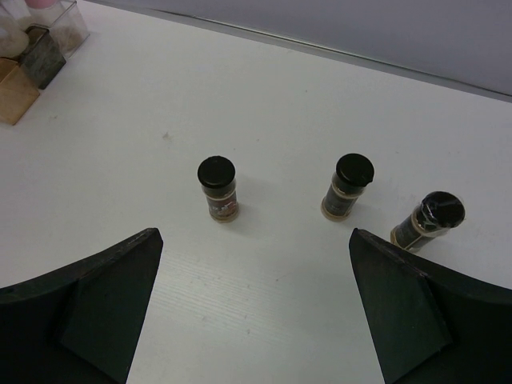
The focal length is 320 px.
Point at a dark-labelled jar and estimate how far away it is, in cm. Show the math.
Position in the image: (440, 212)
Opposite edges: (414, 209), (440, 235)
Span in pixels = √((440 - 414)² + (235 - 209)²) = 37 px
Physical span ≈ 3.6 cm
Distance from the camera = focal length · physical span / span in pixels = 320 · 3.6 / 37 = 31.1 cm
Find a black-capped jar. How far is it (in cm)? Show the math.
Position in the image: (216, 172)
Opposite edges: (203, 190), (235, 187)
Span in pixels = √((235 - 203)² + (190 - 187)²) = 32 px
Physical span ≈ 3.5 cm
Distance from the camera = focal length · physical span / span in pixels = 320 · 3.5 / 32 = 35.0 cm
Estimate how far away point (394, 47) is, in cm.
55.2
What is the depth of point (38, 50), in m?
0.499
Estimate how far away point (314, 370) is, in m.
0.340
